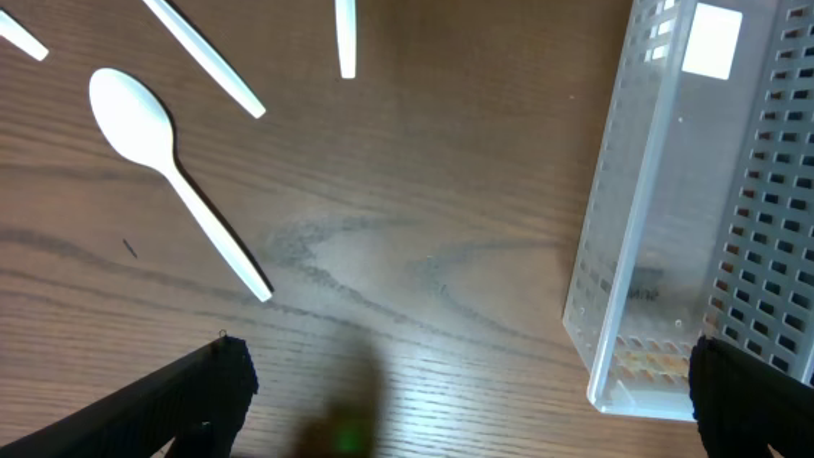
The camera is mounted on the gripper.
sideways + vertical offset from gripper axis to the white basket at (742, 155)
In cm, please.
To line the gripper up with the white basket at (742, 155) in its own frame, it should move 19.8 centimetres to the right and 4.6 centimetres down.
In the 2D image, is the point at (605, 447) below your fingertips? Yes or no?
Yes.
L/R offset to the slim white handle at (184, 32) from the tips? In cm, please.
Looks like 16.6 centimetres to the left.
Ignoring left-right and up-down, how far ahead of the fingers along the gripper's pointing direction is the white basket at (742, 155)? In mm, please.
It's 242 millimetres.
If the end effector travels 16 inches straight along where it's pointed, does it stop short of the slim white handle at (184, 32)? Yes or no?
No.
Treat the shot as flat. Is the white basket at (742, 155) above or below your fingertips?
In the shot, the white basket at (742, 155) is above the fingertips.
